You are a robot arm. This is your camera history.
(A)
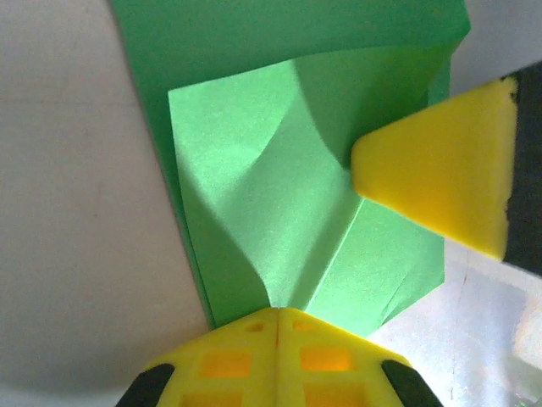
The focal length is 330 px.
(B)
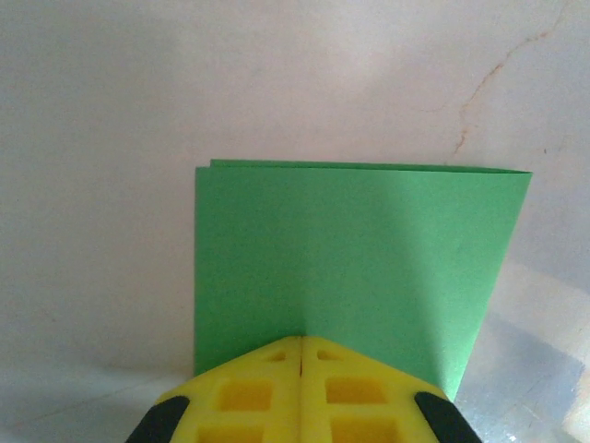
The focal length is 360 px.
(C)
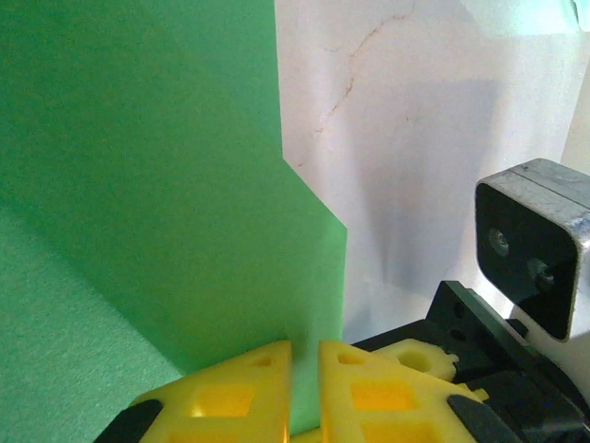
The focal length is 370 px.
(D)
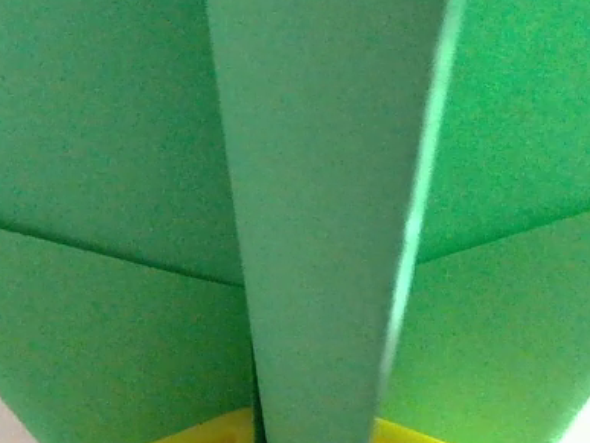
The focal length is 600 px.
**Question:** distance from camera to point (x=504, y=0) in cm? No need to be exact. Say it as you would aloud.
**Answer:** Eight centimetres

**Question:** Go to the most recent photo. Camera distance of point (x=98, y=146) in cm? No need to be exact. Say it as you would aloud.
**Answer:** Eight centimetres

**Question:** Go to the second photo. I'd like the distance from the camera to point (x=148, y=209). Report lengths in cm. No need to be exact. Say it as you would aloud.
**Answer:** Six centimetres

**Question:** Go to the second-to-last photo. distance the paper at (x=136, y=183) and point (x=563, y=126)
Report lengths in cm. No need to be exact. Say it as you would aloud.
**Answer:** Fifty-six centimetres

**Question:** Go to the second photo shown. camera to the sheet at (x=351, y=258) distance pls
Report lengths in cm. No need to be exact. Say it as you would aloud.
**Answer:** Nine centimetres

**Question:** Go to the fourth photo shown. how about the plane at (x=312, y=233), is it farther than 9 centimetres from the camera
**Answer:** No

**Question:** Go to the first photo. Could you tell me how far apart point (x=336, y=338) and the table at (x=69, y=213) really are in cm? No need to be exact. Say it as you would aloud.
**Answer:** Six centimetres

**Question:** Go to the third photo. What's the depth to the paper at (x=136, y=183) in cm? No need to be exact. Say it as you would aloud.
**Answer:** Seven centimetres

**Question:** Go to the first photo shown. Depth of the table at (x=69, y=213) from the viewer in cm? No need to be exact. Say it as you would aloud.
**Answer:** Six centimetres

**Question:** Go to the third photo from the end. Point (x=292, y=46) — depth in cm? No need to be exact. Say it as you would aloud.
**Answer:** Seven centimetres

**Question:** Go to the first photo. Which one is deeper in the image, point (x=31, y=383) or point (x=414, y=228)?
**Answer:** Point (x=414, y=228)

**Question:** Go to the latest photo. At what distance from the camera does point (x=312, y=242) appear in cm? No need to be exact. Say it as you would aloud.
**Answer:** Five centimetres

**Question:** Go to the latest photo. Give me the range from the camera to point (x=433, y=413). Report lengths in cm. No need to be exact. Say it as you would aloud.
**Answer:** Ten centimetres

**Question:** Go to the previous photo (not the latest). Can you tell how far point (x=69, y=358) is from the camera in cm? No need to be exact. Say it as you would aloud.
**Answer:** Seven centimetres

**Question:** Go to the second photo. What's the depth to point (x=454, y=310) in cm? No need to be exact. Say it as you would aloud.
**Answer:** Twelve centimetres

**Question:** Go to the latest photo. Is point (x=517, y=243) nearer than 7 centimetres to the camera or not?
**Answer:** No

